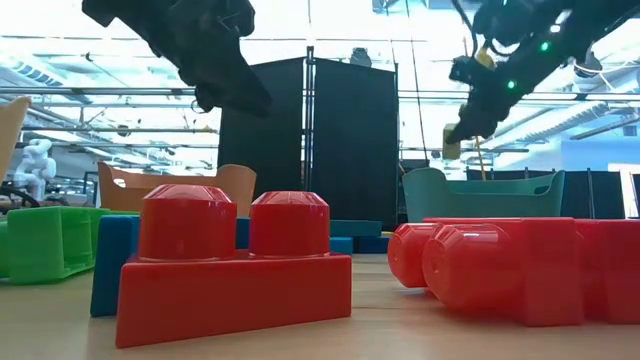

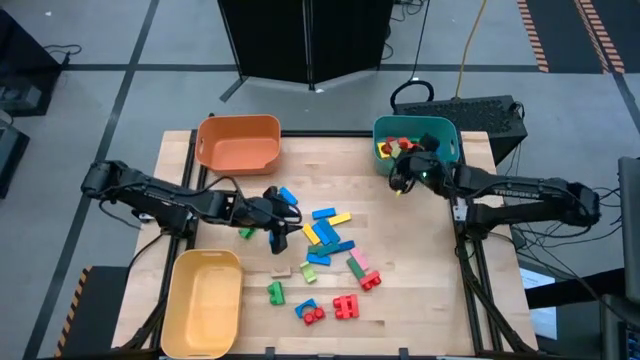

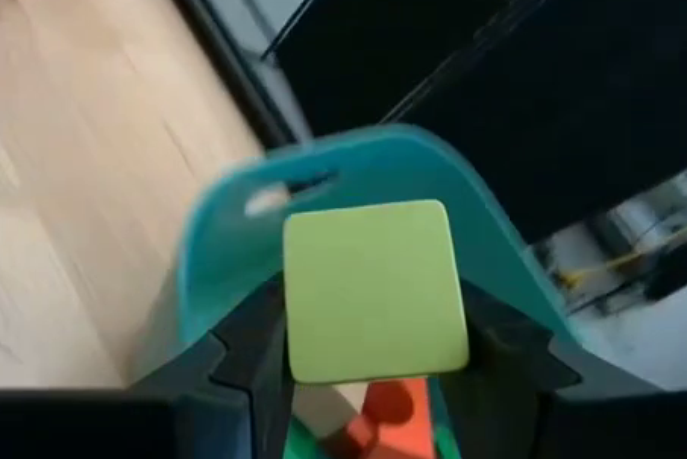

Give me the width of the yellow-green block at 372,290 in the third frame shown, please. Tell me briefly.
The yellow-green block at 372,290 in the third frame shown is roughly 3.0 cm across.

